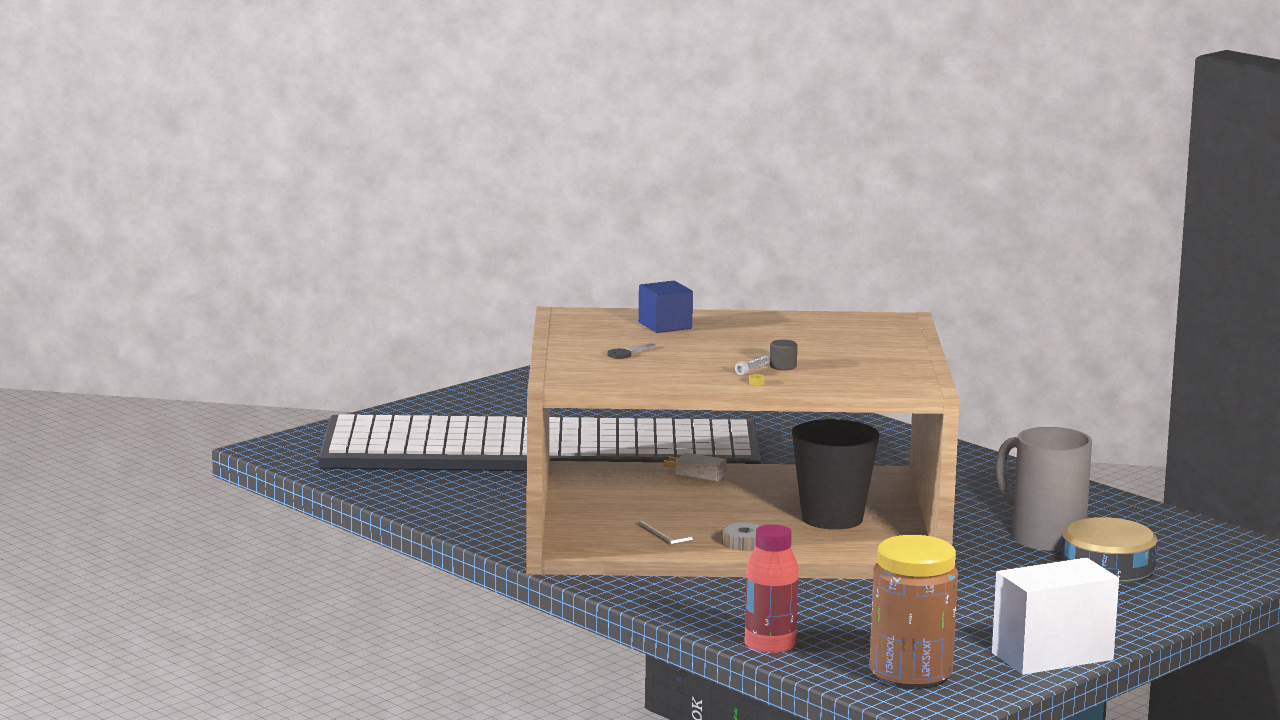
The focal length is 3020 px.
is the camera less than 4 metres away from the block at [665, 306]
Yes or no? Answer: yes
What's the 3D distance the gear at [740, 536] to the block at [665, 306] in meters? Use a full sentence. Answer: The distance of the gear at [740, 536] from the block at [665, 306] is about 0.24 metres.
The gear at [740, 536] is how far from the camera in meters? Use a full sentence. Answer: The distance from the camera to the gear at [740, 536] is 2.73 metres.
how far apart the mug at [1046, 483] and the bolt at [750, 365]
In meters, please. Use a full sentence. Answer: As the crow flies, the mug at [1046, 483] to the bolt at [750, 365] is 0.30 metres.
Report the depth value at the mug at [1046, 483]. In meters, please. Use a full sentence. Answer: The z-distance from the camera to the mug at [1046, 483] is 2.77 metres.
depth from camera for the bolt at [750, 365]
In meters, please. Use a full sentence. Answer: The bolt at [750, 365] is at a depth of 2.72 metres.
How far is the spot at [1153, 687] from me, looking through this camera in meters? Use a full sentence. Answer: The camera sees the spot at [1153, 687] at a depth of 4.34 metres.
